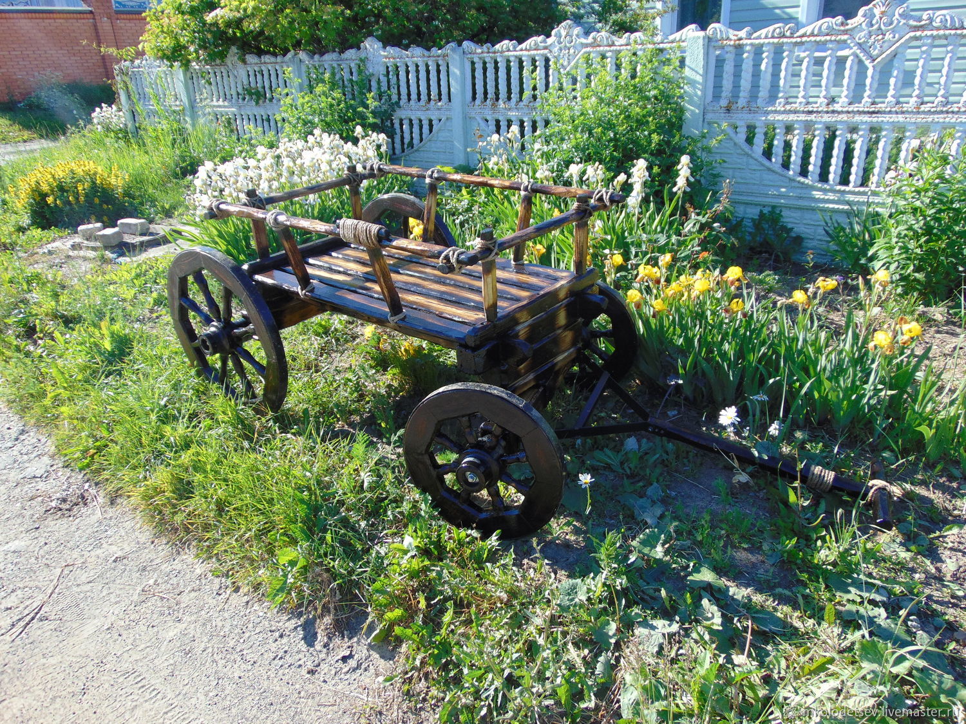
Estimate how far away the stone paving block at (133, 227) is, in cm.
652.3
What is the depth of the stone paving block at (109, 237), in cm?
621.1
